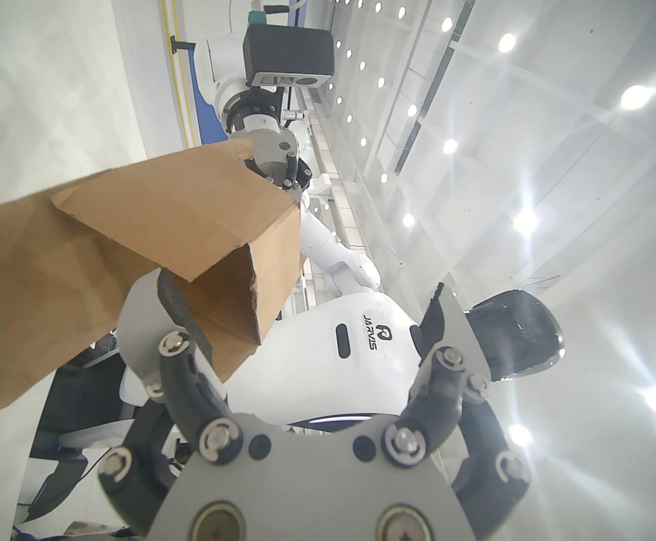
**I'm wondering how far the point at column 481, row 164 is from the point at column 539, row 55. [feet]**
5.1 ft

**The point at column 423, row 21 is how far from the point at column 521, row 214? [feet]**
13.1 ft

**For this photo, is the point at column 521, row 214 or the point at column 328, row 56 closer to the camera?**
the point at column 328, row 56

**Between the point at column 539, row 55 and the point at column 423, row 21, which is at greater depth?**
the point at column 423, row 21

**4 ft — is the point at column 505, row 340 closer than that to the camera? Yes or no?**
yes

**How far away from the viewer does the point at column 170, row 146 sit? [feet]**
7.6 ft

